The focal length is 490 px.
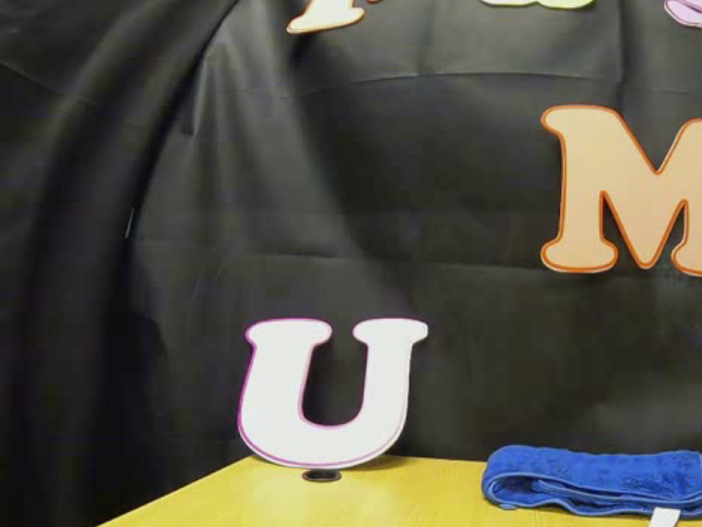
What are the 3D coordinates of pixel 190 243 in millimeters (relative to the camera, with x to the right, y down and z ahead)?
(-322, -55, 935)

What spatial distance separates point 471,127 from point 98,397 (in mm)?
863

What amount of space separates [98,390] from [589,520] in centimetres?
81.1

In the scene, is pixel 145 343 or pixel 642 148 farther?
pixel 145 343

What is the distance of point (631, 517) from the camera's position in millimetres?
433

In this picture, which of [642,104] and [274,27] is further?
[274,27]

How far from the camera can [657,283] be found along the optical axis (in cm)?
69.2

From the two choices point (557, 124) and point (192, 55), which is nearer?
point (557, 124)

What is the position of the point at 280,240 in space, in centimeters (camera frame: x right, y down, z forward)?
(-14.4, -5.4, 97.0)

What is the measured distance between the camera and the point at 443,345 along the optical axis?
84.3 cm

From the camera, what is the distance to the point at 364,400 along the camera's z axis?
77.9 cm

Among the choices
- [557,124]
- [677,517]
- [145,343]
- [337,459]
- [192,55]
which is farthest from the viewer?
[192,55]

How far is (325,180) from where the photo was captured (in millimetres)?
976

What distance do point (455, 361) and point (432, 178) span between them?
384 millimetres

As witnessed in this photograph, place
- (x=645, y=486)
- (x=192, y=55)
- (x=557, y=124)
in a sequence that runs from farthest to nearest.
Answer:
(x=192, y=55) → (x=557, y=124) → (x=645, y=486)

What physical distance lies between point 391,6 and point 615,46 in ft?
1.663

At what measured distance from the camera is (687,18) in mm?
752

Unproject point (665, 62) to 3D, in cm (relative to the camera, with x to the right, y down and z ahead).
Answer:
(56.4, -50.0, 74.8)

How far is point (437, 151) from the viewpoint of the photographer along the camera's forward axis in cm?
88.4

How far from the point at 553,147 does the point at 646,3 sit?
504mm

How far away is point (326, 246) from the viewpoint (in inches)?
37.40

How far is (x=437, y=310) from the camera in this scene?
854 mm

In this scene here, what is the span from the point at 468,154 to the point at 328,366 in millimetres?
514
